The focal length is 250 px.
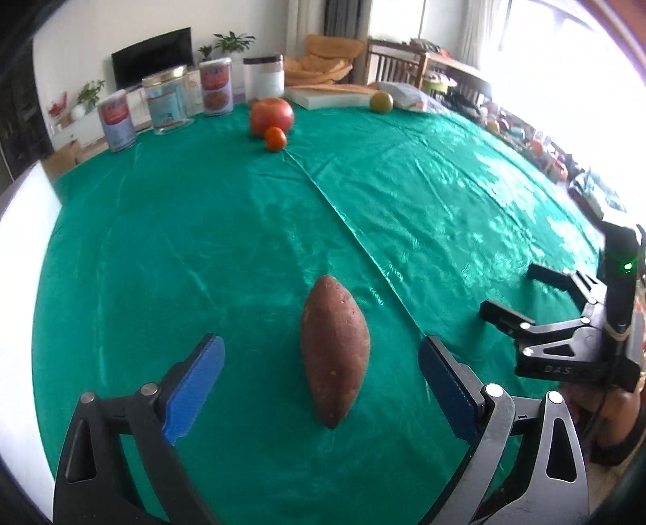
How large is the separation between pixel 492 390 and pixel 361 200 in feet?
0.71

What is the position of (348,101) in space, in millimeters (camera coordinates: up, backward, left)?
(356, -447, -62)

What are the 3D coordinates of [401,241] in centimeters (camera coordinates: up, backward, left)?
(2.3, -21.7, -7.4)

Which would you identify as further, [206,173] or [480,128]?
[480,128]

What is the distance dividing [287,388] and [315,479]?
6.1 centimetres

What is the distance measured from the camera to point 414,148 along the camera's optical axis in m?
0.35

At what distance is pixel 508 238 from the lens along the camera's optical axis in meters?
0.24

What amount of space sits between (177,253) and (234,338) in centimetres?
9.8

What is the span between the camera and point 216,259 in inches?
7.57

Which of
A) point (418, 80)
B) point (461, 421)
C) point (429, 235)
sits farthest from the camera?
point (418, 80)

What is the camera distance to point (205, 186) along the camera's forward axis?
253 millimetres

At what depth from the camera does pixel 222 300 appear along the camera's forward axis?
170 mm

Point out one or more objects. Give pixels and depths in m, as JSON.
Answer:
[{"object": "small orange", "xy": [275, 138], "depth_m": 0.288}, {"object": "green patterned tablecloth", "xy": [202, 241], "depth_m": 0.203}, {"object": "red round fruit", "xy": [271, 116], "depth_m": 0.294}]

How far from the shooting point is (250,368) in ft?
0.47

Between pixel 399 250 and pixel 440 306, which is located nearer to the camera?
pixel 440 306

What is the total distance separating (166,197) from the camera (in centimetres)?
24.0

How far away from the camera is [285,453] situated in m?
0.11

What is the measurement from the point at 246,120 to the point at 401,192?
0.31 metres
